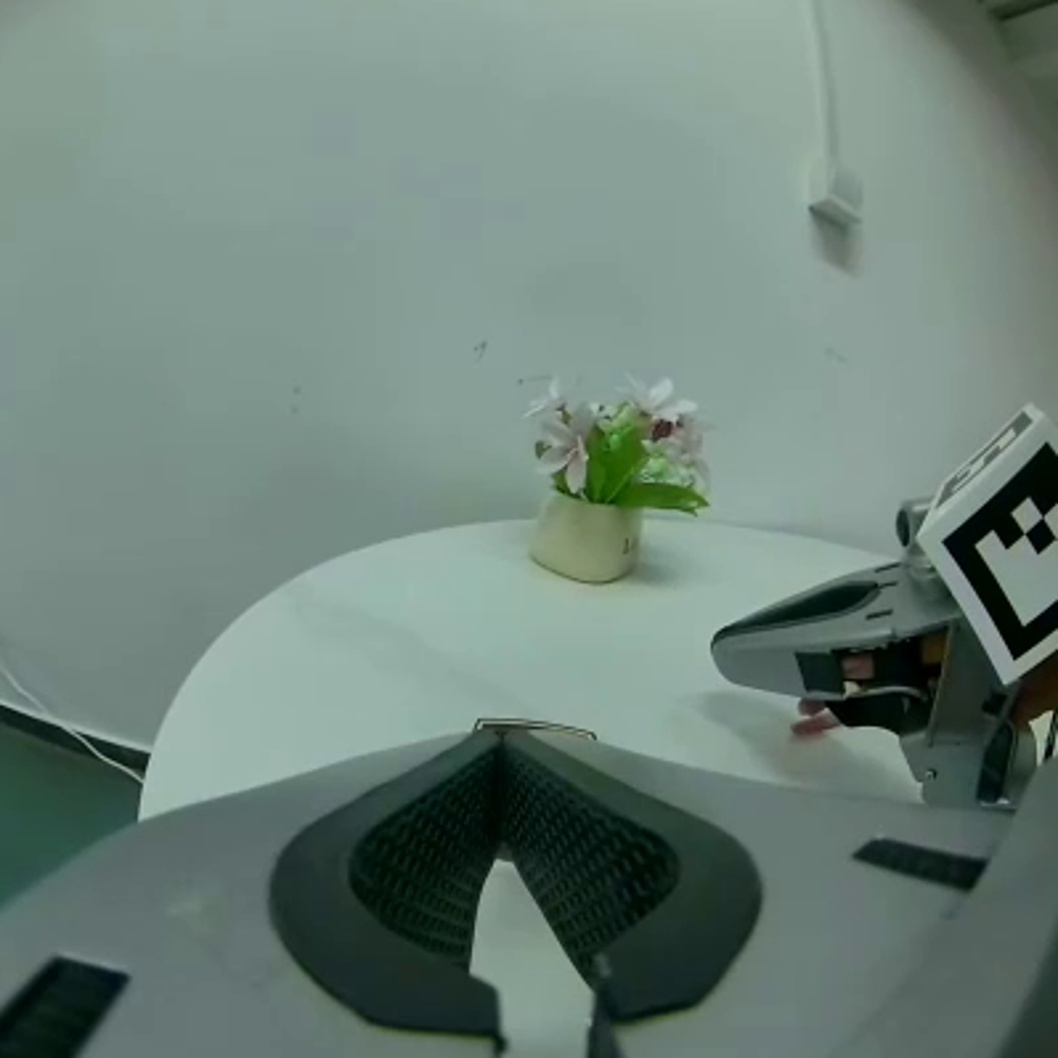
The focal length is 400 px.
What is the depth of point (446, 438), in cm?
52.2
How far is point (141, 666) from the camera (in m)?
0.634
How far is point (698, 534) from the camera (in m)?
0.545
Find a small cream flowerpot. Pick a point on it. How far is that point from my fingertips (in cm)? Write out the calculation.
Where the fingertips would meet: at (514, 722), depth ≈ 11.0 cm
Small cream flowerpot: at (579, 539), depth ≈ 36.7 cm
Forward = object depth - fingertip depth = 36.7 - 11.0 = 25.7 cm
Right of the fingertips ≈ 7.8 cm
Down from the fingertips ≈ -5.3 cm
Distance = √(forward² + right² + down²) = √(25.7² + 7.8² + (-5.3)²) = 27.4 cm
